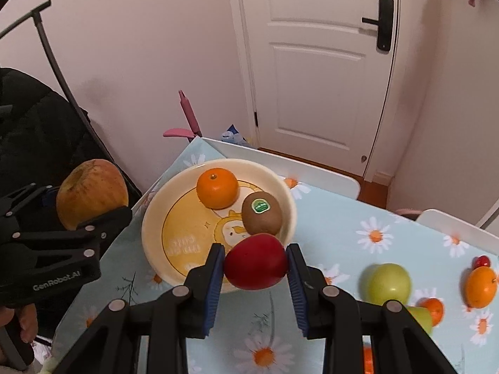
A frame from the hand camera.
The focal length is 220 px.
The orange at (216, 187) appears at a camera distance of 27.4cm.
Measured across, the orange at (216, 187) comes to 5.6cm.
Depth-wise, of the kiwi at (261, 214) and the small red fruit at (257, 263), the nearer is the small red fruit.
The distance from the camera to the green apple at (388, 282) is 17.1cm.
The small red fruit at (257, 263) has a width of 3.3cm.
